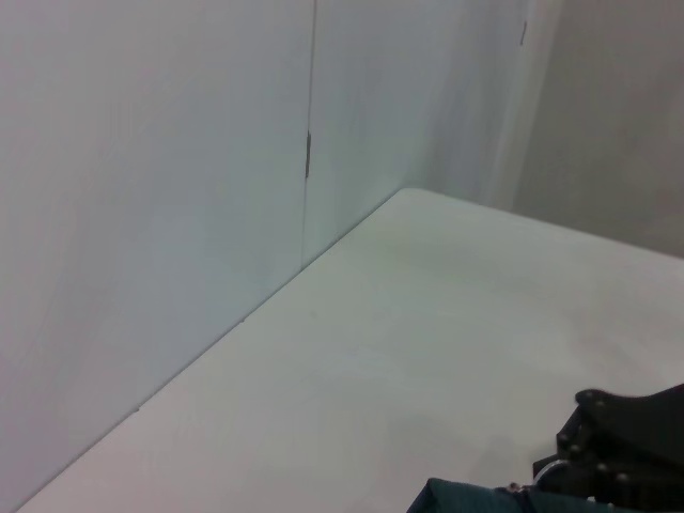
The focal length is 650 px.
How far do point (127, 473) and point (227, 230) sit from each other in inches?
7.41

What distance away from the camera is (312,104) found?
56.3 centimetres

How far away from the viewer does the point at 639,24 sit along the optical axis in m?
1.305

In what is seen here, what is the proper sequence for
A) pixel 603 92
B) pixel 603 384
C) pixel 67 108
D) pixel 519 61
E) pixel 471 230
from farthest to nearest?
1. pixel 603 92
2. pixel 519 61
3. pixel 471 230
4. pixel 603 384
5. pixel 67 108

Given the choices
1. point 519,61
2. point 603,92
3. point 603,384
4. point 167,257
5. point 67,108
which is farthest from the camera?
point 603,92

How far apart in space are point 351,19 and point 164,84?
24.1cm

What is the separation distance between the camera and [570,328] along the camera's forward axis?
1.993 ft

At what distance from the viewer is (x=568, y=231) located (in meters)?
0.778

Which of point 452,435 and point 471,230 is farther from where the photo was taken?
point 471,230

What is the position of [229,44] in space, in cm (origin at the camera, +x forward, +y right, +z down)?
(43.6, -7.1, -14.3)

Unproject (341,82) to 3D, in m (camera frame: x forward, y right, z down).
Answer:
(0.598, 0.006, -0.162)

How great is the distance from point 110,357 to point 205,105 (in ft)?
0.585

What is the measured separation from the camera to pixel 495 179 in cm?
132.9

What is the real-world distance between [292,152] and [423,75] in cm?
29.2

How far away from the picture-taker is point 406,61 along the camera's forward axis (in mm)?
719

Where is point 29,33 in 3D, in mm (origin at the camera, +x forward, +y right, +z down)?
(303, -141, -104)

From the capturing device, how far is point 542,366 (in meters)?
0.557

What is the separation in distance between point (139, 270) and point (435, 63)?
513 mm

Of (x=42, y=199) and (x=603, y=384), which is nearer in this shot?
(x=42, y=199)

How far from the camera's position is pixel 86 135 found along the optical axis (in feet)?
1.157

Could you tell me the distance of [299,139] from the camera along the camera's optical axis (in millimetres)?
564

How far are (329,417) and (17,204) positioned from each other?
0.867ft

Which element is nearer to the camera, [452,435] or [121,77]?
[121,77]
